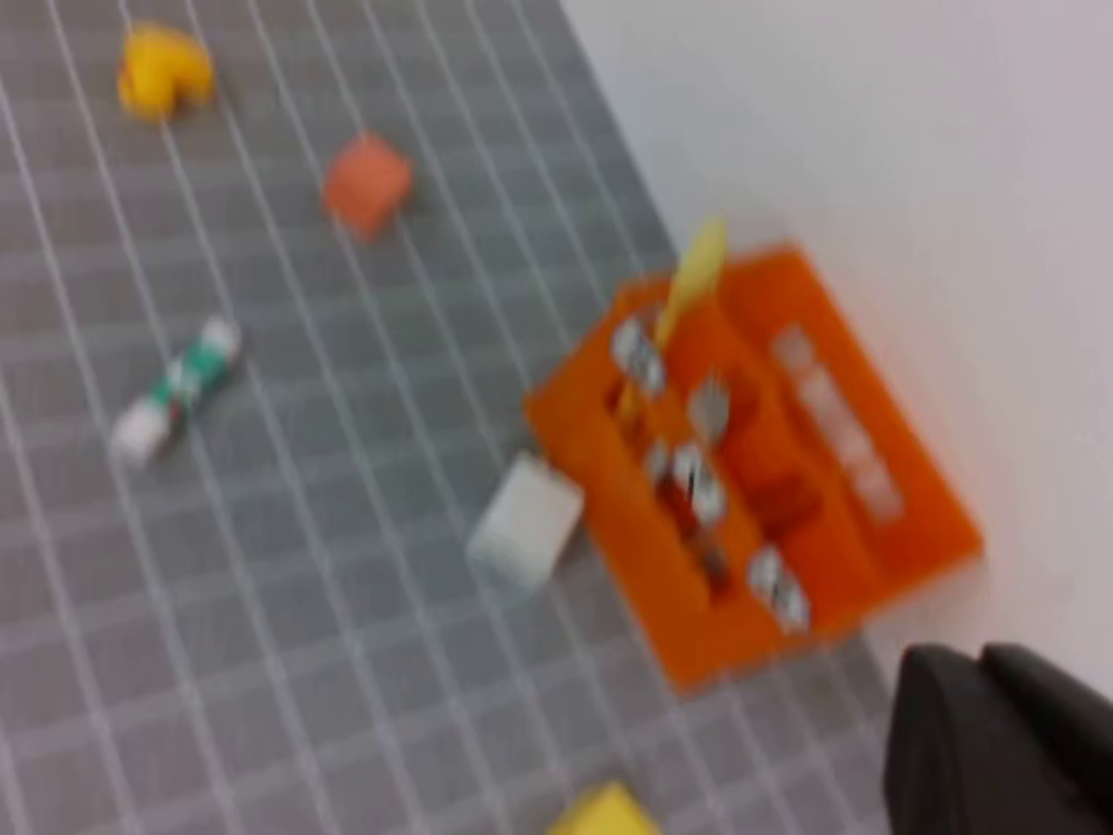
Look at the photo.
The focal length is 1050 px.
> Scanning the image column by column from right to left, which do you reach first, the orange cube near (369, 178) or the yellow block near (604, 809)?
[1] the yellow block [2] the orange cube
1
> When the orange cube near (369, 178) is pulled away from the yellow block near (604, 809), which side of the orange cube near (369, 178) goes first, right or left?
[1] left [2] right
1
